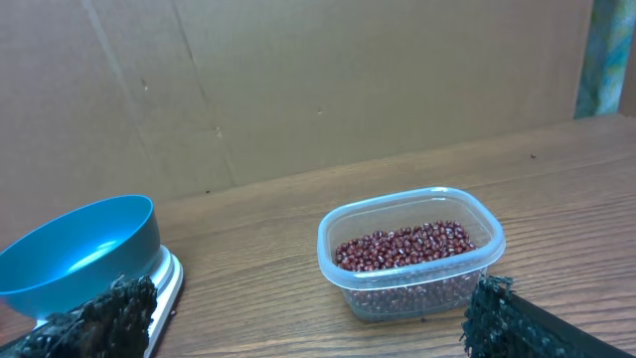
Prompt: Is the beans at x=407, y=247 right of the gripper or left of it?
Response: Right.

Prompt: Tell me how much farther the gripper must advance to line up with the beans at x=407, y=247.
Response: Around 18.6 cm.

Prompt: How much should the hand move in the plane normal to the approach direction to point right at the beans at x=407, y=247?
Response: Right 8.9 cm, down 12.1 cm.

